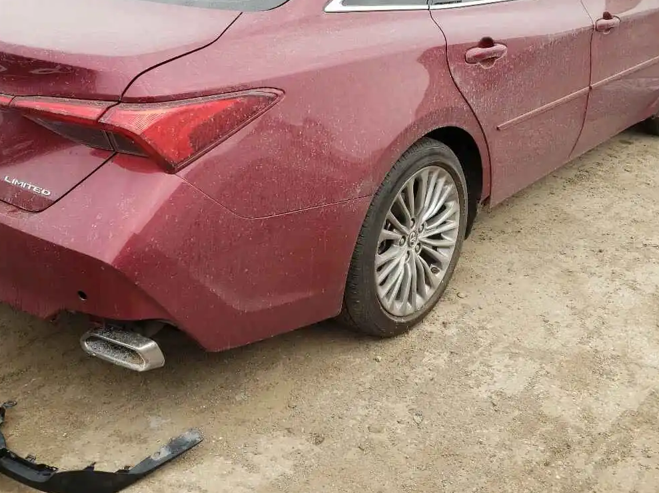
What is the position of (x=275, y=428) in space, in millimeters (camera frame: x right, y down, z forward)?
(-168, 563, 2584)

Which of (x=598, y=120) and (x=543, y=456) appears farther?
(x=598, y=120)

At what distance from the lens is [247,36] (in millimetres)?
2278

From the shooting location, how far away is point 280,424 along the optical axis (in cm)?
261

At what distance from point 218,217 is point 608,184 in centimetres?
296

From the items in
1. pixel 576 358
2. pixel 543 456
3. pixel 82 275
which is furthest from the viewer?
pixel 576 358

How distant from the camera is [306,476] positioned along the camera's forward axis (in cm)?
240

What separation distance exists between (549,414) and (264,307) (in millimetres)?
992

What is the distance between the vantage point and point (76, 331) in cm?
302

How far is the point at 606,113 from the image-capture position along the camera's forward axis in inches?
161

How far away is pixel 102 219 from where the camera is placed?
206 cm

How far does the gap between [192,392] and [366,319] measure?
24.9 inches

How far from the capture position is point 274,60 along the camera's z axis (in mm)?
2280

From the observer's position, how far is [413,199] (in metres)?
2.90

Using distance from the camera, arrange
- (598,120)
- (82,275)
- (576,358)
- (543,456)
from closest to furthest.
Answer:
1. (82,275)
2. (543,456)
3. (576,358)
4. (598,120)

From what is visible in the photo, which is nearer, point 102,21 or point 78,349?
point 102,21

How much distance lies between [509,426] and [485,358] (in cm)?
37

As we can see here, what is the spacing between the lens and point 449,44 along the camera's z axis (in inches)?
112

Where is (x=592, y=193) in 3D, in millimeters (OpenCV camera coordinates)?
(1393, -284, 4400)

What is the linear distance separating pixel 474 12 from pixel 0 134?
5.66ft

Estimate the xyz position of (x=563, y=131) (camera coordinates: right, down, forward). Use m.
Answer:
(1.05, -0.52, 3.70)

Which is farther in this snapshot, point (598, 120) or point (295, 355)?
point (598, 120)

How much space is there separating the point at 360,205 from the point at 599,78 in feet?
6.07
